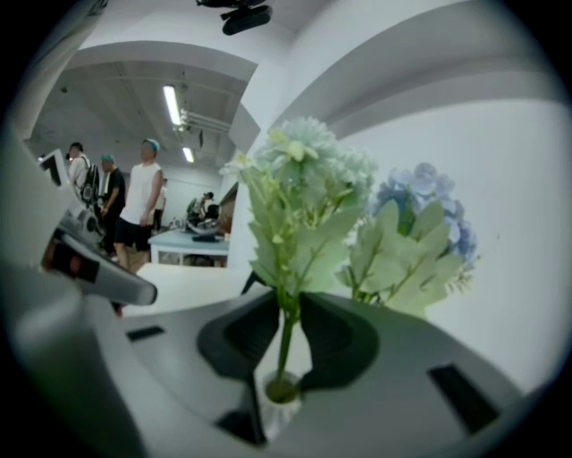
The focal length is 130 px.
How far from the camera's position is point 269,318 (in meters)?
0.083

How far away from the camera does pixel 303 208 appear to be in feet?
0.332

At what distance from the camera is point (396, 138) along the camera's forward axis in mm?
247

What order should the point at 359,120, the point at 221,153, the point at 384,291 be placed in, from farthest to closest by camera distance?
the point at 221,153
the point at 359,120
the point at 384,291

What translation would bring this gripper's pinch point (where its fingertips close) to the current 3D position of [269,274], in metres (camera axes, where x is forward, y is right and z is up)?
(-0.004, -0.008, 0.015)

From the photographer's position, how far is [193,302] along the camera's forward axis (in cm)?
29.7

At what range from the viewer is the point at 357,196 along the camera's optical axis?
103mm

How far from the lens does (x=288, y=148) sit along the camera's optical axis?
0.099 m

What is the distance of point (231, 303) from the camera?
0.232 feet

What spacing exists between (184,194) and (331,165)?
251.71 inches

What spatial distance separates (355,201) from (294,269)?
0.074 m

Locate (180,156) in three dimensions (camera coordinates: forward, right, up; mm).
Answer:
(4316, -4448, 2893)

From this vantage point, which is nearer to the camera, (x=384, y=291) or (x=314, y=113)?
(x=384, y=291)

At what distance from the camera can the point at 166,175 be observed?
4.202 m

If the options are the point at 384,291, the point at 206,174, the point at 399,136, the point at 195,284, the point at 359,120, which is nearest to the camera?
the point at 384,291

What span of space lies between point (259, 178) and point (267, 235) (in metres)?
0.047

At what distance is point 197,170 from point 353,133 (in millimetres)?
6348

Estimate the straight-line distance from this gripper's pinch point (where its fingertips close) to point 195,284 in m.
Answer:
0.442

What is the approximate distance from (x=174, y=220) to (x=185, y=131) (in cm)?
290.6

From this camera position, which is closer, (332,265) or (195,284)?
(332,265)

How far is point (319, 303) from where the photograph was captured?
77 millimetres

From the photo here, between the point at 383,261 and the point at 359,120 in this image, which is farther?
the point at 359,120

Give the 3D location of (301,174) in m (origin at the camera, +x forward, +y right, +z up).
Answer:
(0.100, 0.010, 0.040)

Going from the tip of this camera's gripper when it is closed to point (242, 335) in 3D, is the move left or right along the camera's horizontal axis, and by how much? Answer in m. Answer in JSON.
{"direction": "left", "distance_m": 0.017}

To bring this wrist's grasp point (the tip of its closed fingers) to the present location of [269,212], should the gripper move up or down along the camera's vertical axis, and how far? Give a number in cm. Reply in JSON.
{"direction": "up", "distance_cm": 6.3}

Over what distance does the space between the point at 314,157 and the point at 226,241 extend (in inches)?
48.22

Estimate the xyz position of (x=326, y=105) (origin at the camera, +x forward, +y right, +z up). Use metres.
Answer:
(0.400, 0.146, 0.461)
